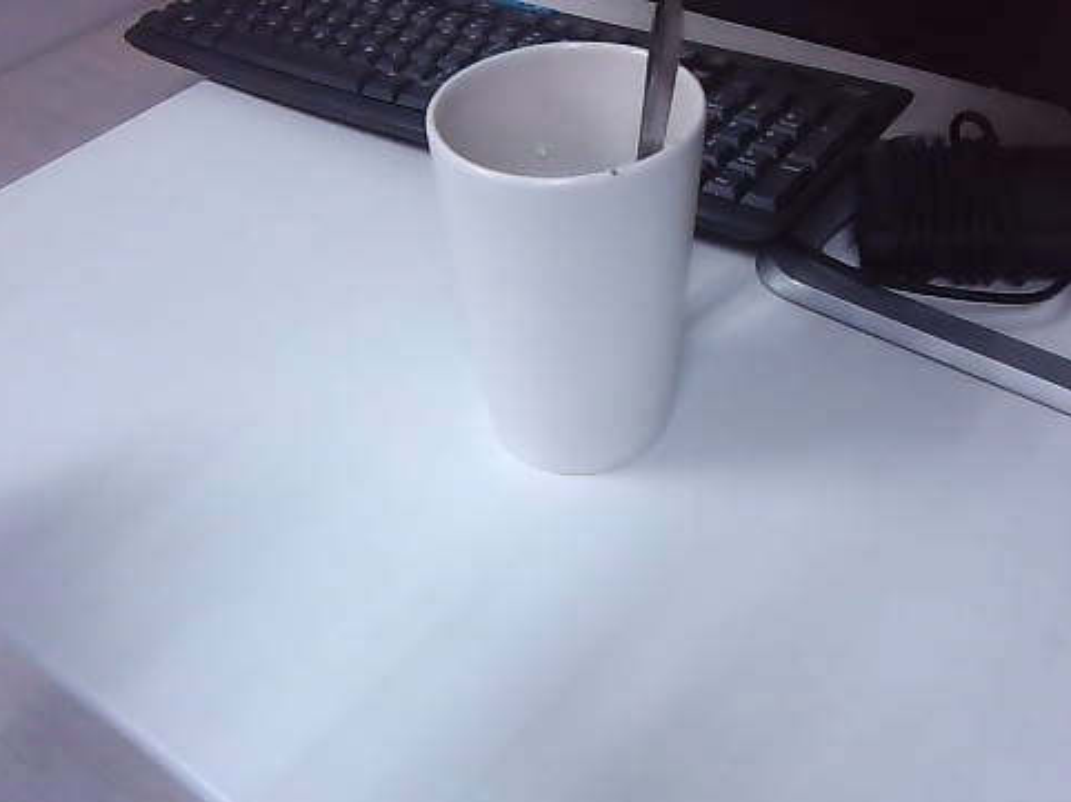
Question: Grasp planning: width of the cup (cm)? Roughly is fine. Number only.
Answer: 7

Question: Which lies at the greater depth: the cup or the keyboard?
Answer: keyboard

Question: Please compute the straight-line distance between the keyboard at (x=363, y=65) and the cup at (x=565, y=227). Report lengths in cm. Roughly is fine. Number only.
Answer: 32

